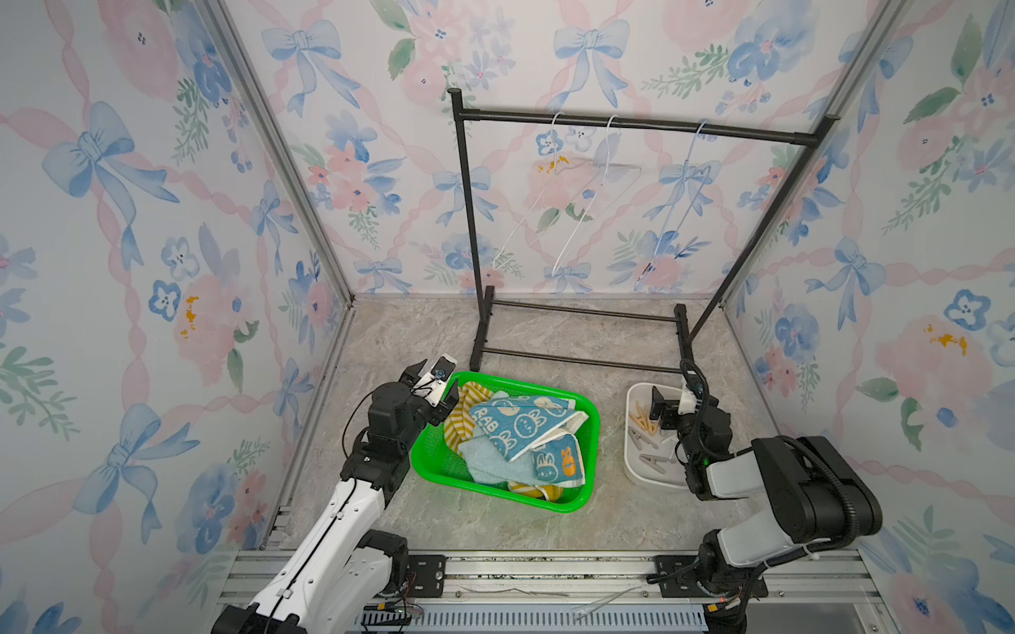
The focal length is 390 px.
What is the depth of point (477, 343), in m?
1.111
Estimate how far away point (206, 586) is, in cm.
70.3
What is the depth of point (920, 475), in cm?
66.6
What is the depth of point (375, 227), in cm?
108.5
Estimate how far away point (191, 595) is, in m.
0.673
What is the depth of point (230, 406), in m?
0.749
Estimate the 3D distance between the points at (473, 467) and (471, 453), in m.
0.028
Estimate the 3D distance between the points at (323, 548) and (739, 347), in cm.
116.8
